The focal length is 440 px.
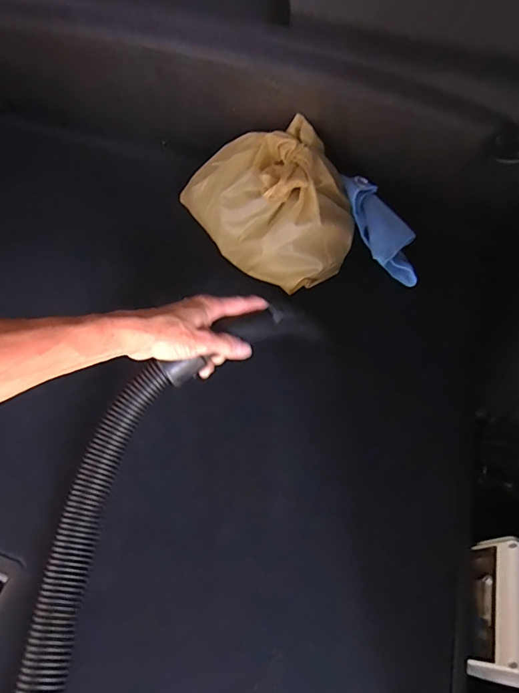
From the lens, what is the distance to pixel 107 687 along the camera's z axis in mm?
400

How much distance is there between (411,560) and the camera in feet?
1.591

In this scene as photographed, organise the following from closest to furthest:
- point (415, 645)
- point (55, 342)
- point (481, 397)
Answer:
point (55, 342)
point (415, 645)
point (481, 397)

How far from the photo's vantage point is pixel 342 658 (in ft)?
1.378

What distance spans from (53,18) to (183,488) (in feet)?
2.169

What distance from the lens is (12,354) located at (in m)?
0.362

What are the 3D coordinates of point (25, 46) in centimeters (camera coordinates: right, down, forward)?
(-36.5, -46.8, 69.0)

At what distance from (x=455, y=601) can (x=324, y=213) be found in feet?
1.603

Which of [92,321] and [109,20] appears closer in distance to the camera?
[92,321]

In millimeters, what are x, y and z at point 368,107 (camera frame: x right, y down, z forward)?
(152, -331, 614)

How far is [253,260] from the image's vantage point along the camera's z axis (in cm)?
63.7

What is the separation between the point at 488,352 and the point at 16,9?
32.28 inches

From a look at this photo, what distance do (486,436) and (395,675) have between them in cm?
28.7

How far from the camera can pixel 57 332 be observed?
385 mm

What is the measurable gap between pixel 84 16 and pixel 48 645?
75.6 centimetres

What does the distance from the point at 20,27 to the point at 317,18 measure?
1.462ft

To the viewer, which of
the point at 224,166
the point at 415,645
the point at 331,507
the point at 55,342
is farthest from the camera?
the point at 224,166

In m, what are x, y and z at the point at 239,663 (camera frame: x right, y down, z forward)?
(-0.019, 0.302, 0.422)

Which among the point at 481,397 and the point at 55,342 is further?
the point at 481,397

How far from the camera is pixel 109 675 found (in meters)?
0.404

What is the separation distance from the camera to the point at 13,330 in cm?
36.6

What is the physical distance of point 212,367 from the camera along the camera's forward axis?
1.644ft

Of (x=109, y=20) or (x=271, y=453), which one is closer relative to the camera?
(x=271, y=453)
